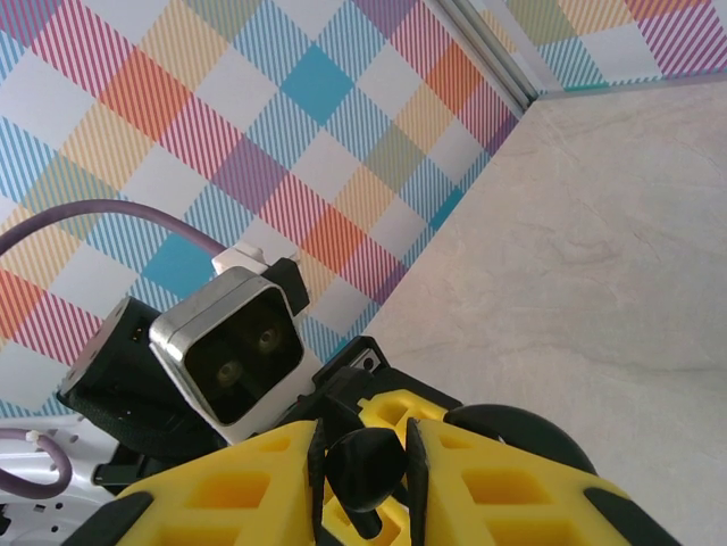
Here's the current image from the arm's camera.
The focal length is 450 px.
Q1. Does the camera see the point at [132, 199] from a shorter distance than the point at [604, 331]? (yes/no)
A1. No

Q2. So how far away from us is the point at [198, 52] in this picture in cm?
A2. Approximately 61.7 cm.

Q3. Depth of the point at [545, 283] from the viewer in cm?
A3. I'd say 52.7 cm.

